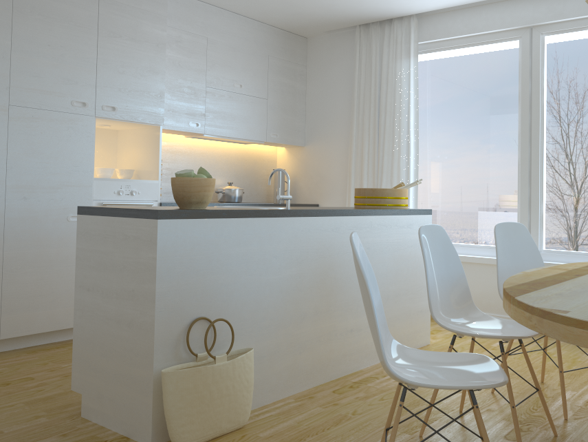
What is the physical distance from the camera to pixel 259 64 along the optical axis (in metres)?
5.79

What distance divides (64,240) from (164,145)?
5.24 ft

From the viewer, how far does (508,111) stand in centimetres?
507

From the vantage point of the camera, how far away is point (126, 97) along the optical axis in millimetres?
4428

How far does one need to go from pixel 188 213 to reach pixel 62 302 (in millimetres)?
1971

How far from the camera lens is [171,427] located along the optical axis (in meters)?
2.45

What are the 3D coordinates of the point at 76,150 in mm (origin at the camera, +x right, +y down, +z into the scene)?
(-1483, -482, 4151)

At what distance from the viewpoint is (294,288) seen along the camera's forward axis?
3169 mm

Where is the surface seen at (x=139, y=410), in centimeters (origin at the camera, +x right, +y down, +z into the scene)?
(-63, 77, 257)

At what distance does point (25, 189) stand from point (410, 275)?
8.42 feet

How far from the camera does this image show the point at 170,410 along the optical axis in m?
2.44

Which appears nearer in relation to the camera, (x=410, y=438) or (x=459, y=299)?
(x=410, y=438)

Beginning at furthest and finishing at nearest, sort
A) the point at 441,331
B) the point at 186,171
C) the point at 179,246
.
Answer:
the point at 441,331 > the point at 186,171 > the point at 179,246

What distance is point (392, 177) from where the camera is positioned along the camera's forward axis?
558 centimetres

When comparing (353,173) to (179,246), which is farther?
(353,173)

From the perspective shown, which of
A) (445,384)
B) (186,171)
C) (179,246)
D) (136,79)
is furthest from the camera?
(136,79)

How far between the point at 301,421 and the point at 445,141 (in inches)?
132

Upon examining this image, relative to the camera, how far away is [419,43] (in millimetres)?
5528

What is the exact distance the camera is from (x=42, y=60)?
3.93m

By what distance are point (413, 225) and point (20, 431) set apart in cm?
260

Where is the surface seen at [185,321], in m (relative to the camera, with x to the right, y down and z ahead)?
(-0.46, 0.42, 2.62)

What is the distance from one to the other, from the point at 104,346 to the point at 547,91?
3.94 meters

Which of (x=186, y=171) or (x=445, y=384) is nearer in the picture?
(x=445, y=384)
